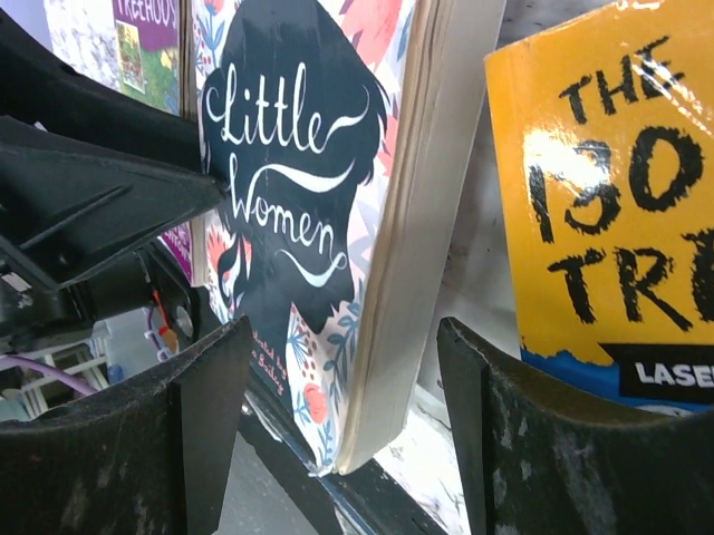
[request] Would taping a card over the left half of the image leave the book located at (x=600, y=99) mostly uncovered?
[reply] yes
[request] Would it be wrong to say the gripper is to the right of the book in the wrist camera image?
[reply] yes
